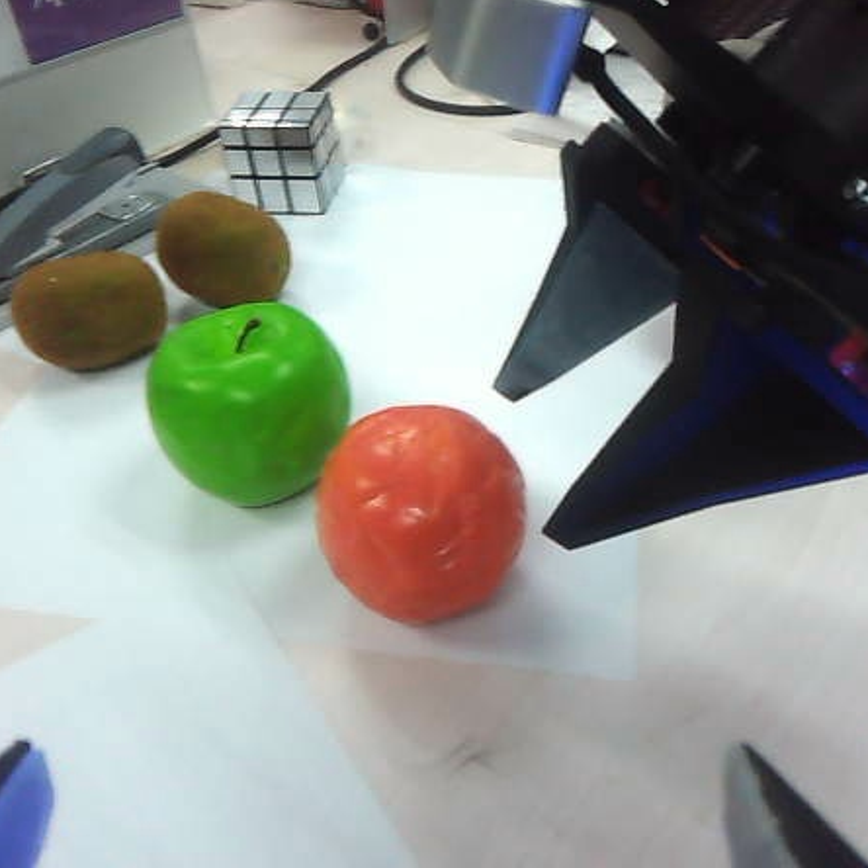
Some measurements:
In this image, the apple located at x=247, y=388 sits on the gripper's left.
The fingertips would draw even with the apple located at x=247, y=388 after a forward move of 22.6 centimeters.
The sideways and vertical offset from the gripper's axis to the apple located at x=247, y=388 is 7.5 centimeters to the left and 7.7 centimeters down.
